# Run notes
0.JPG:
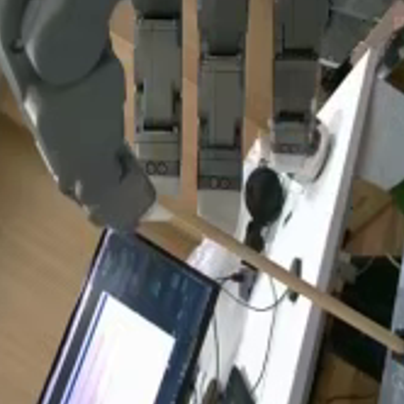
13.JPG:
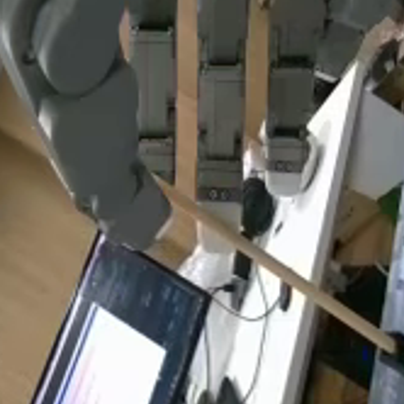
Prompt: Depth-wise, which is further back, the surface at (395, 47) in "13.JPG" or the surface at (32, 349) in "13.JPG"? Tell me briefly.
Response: It would be the surface at (32, 349) in "13.JPG".

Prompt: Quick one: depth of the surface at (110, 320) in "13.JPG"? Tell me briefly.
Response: Looks like 845 mm.

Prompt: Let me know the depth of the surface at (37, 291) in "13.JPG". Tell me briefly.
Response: Approximately 2356 mm.

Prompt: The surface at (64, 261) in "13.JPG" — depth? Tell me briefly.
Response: It's roughly 2417 mm from the lens.

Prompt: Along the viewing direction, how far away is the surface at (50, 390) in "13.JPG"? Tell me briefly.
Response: Close to 822 mm.

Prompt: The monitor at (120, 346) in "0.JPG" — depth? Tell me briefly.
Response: Looks like 839 mm.

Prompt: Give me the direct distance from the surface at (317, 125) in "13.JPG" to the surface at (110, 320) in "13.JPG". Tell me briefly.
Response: I'd say 610 mm.

